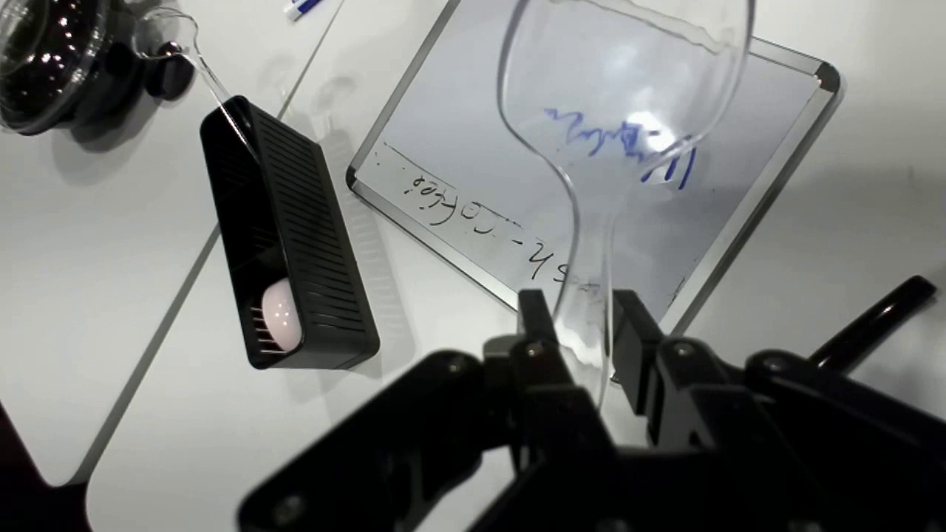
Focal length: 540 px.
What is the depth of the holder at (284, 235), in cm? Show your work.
Real span ≈ 11.2 cm
Opposite edges: (224, 247), (343, 220)
Apparent span = √((343 − 224)² + (247 − 220)²) = 122 px
Depth = focal length × real span / apparent span = 540 × 11.2 / 122 = 49.6 cm
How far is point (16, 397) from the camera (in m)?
0.734
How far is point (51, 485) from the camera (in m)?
0.668
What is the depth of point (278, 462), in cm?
53.1
